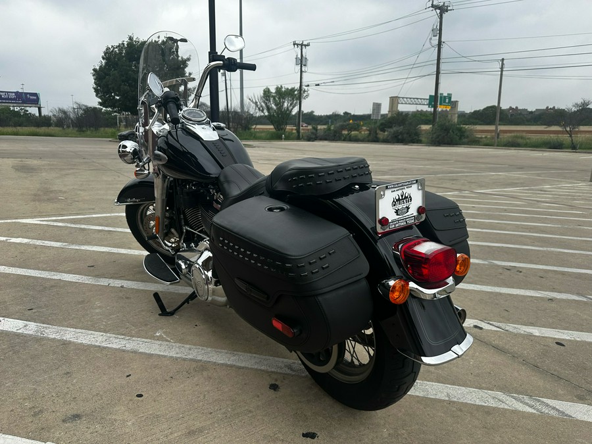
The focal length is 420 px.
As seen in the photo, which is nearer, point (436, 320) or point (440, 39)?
point (436, 320)

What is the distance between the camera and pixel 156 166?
9.64 ft

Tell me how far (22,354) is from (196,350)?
99cm

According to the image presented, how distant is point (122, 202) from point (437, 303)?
112 inches

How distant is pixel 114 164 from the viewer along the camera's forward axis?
40.8 feet

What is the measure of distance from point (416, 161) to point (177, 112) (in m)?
15.5

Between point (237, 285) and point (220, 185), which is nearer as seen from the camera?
point (237, 285)

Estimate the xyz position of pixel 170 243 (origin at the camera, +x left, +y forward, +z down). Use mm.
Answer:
(996, 3324, 173)

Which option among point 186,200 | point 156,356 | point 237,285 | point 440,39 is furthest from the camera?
point 440,39

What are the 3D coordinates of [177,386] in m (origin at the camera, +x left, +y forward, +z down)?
(0.61, 2.18, 0.86)

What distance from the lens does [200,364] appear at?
239cm

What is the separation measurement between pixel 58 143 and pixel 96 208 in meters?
19.3

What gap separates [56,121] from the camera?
4053 cm

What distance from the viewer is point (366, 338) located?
201 cm

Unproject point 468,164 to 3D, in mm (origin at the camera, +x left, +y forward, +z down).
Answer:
(-6609, 16062, -2199)

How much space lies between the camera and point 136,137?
3.37 metres

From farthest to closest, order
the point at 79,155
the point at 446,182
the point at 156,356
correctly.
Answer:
the point at 79,155 > the point at 446,182 > the point at 156,356

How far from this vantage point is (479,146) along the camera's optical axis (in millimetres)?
33750

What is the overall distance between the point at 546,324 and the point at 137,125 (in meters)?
3.41

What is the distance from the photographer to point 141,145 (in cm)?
326

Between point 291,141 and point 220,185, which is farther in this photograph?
point 291,141

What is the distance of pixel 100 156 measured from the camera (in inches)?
589

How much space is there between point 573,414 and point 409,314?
1.15 metres
